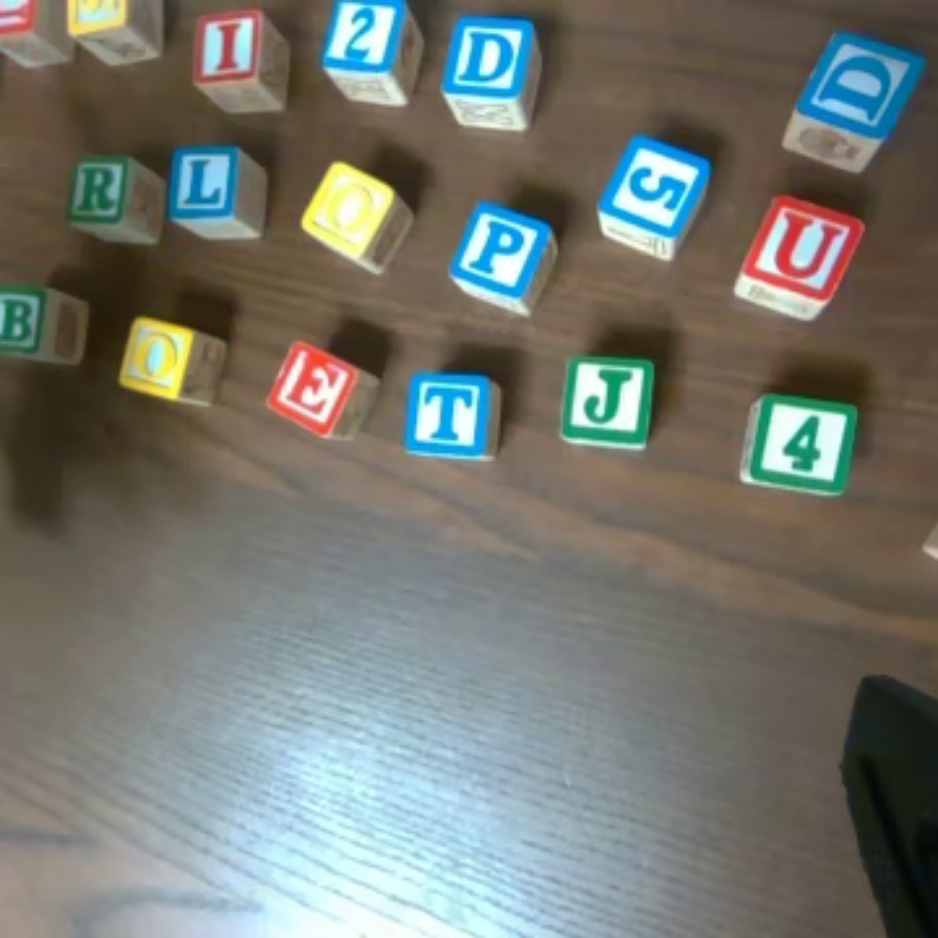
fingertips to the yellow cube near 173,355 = 11.1 inches.
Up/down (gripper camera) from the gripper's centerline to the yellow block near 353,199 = Up.
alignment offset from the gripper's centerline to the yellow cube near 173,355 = Left: 3.6 inches; down: 1.3 inches.
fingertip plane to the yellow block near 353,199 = 10.6 inches.
